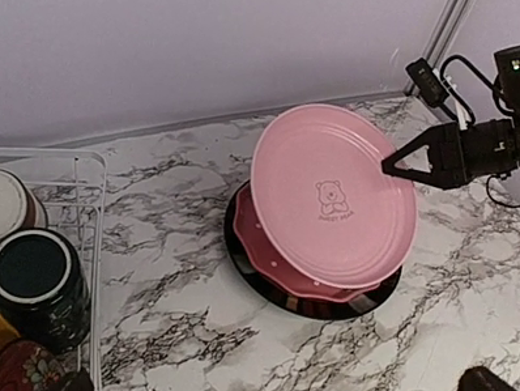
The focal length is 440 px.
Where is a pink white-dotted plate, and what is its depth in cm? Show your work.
Position in the image: (337, 217)
Edge pixels: (289, 110), (376, 284)
Size in the image = sqrt((376 - 289)**2 + (284 - 110)**2) = 195 px
True size ~ 20.2 cm
Distance = focal length * true size / size in the image = 440 * 20.2 / 195 = 45.6 cm
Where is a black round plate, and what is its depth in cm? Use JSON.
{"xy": [314, 309], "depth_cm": 45.0}
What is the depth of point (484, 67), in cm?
77.9
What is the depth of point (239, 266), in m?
0.461
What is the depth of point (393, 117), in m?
0.810
